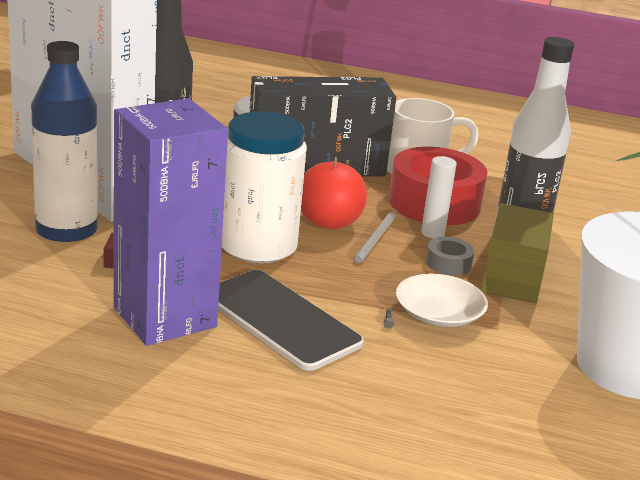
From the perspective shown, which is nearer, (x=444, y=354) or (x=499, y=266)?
(x=444, y=354)

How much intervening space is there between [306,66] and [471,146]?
38.5 cm

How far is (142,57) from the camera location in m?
1.135

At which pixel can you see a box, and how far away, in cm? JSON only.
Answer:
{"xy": [334, 117], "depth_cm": 130.6}

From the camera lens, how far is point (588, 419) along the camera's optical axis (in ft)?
3.181

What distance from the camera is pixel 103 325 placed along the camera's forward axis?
1.027 m

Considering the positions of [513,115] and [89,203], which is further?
[513,115]

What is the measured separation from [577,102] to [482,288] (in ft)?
1.922

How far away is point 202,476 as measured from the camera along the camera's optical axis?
0.709 metres

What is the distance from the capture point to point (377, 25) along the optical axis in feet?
5.424

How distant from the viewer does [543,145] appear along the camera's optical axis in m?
1.157

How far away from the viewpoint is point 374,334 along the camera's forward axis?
3.463 feet

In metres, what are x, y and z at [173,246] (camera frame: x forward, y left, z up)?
(0.970, 0.127, -0.006)

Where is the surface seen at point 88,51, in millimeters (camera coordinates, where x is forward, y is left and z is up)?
(1138, 235, 191)

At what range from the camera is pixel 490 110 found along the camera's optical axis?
1.584 m

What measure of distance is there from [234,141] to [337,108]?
236 millimetres

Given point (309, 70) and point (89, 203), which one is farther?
point (309, 70)

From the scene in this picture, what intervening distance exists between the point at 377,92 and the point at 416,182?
5.33 inches
